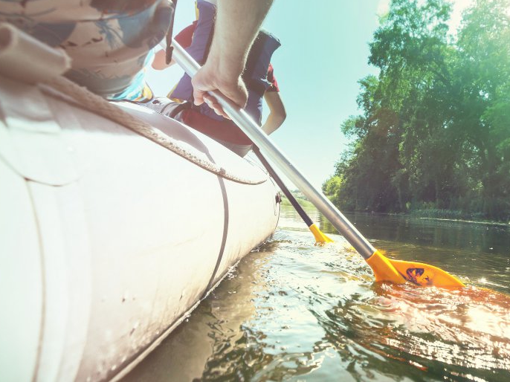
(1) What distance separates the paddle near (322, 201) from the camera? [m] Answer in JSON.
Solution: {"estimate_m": 0.891}
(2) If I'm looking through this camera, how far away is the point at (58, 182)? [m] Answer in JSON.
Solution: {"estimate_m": 0.335}
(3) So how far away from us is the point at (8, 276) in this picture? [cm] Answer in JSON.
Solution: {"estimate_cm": 31.1}
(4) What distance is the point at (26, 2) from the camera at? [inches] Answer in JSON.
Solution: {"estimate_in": 14.2}
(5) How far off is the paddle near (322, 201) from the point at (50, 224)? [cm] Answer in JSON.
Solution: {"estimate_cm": 61.5}
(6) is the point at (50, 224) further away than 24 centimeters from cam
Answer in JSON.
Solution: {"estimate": true}
